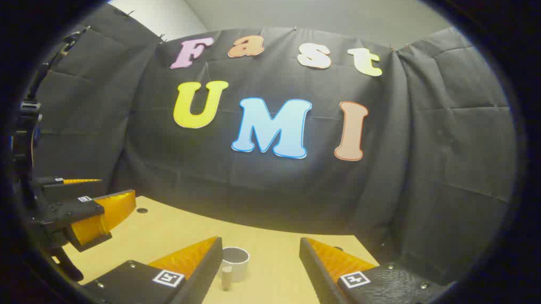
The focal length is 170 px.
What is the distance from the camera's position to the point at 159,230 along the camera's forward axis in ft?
1.423

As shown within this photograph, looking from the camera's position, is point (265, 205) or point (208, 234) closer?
point (208, 234)

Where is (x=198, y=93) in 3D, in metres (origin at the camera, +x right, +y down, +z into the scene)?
(-0.385, -0.366, 0.812)

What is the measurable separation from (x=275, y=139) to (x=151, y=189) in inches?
30.78

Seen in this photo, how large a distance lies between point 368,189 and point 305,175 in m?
0.308

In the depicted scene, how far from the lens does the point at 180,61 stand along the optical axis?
0.858 m

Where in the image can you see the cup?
(235, 263)

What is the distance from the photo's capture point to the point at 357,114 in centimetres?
68.8

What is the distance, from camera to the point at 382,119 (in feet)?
2.199

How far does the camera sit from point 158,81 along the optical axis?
86.2cm

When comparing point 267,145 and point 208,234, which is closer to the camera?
point 208,234

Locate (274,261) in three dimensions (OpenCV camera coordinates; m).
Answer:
(0.015, 0.372, 0.408)

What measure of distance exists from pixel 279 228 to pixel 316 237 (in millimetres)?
187

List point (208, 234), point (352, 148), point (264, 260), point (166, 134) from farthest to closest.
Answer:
point (166, 134), point (352, 148), point (208, 234), point (264, 260)

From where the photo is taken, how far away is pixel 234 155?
0.753 m

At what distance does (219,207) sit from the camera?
73.8 centimetres

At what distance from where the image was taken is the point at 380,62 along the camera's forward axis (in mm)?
700

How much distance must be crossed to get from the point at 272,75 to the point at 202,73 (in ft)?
1.347
